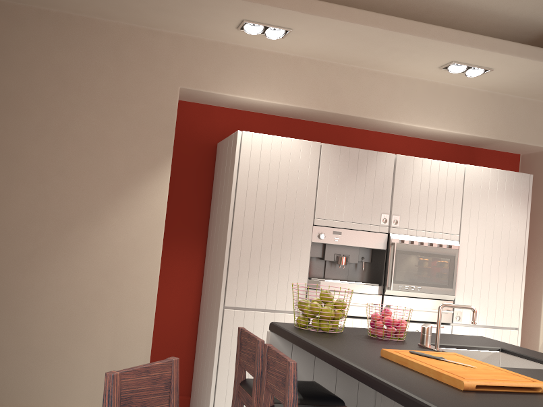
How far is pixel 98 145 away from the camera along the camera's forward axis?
14.3 feet

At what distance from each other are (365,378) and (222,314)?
2.20 meters

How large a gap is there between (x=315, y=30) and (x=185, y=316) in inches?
97.6

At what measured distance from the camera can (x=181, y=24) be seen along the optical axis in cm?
437

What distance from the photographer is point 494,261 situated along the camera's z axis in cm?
496

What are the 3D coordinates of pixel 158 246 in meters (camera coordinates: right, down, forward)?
(-0.85, 0.33, 4.45)

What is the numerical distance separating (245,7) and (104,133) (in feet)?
4.51

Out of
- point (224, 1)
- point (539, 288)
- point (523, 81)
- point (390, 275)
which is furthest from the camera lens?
point (539, 288)

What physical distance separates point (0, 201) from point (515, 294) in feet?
13.4

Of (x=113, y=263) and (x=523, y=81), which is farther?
(x=523, y=81)

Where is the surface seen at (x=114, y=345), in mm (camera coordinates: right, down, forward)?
(-1153, 1042, 4327)

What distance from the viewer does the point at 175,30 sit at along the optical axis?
4.51 m

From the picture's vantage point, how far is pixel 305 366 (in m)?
3.39

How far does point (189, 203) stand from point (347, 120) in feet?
5.01

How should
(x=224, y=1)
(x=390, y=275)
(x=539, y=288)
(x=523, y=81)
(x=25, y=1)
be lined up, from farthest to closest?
(x=539, y=288)
(x=523, y=81)
(x=390, y=275)
(x=25, y=1)
(x=224, y=1)

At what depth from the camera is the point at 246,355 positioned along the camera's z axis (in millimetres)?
2925

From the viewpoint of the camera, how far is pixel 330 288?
14.6 feet

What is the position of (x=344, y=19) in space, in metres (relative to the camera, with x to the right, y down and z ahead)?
(0.49, -1.23, 4.05)

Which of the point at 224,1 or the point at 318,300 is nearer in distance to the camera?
the point at 318,300

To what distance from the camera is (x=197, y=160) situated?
500 centimetres

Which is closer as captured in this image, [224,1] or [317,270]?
[224,1]

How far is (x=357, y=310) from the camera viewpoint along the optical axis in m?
4.59

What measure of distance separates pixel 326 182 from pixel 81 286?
197 centimetres
